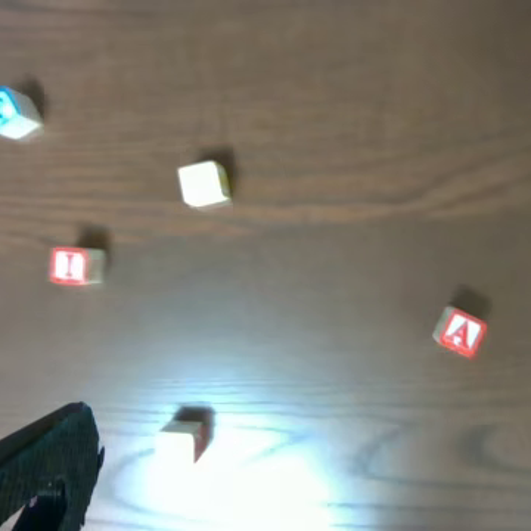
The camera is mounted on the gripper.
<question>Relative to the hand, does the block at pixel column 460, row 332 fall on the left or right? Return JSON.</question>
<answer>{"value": "right"}</answer>
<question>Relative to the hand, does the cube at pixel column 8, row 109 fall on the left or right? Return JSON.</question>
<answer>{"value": "left"}</answer>
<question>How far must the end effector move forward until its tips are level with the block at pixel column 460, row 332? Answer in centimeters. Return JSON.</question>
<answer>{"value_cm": 25.1}</answer>
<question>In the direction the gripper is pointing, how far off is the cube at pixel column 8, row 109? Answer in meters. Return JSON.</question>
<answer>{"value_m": 0.348}</answer>
